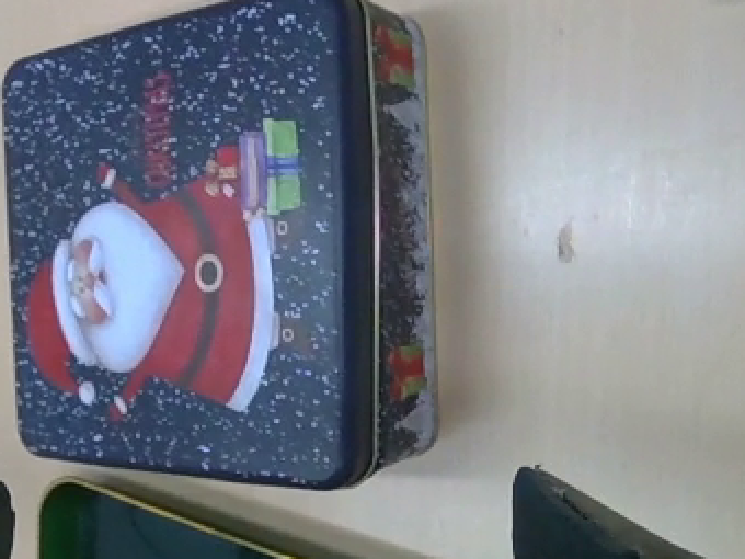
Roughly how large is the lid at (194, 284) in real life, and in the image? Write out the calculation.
True span ≈ 16.4 cm
Edge pixels: (182, 15), (203, 475)
Span in pixels = sqrt((203 - 182)^2 + (475 - 15)^2) = 460 px
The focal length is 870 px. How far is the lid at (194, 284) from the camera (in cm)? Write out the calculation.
Depth = focal length * true span / span in pixels = 870 * 16.4 / 460 = 31.0 cm
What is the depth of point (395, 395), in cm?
30.5
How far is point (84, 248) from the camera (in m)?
0.341
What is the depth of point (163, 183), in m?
0.315
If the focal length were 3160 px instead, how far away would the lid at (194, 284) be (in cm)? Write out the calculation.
Depth = focal length * true span / span in pixels = 3160 * 16.4 / 460 = 112.7 cm
